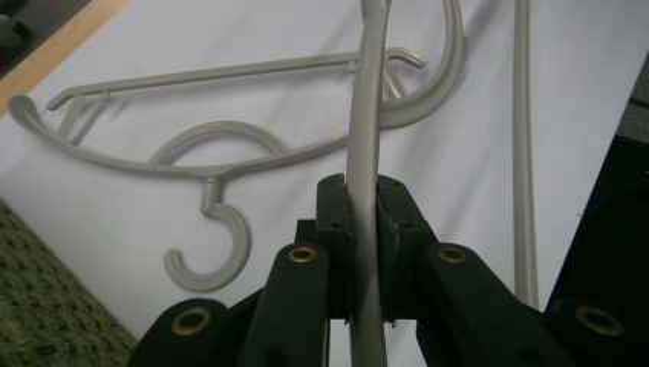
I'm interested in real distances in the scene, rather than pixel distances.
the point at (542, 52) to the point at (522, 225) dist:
14.9 cm
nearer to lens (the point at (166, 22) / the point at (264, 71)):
The point at (264, 71)
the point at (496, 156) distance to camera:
23.6 cm
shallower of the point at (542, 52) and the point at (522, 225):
The point at (522, 225)
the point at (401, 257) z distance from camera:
7.2 cm
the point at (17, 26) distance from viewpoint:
145.9 cm
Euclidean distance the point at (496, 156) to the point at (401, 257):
19.8 cm
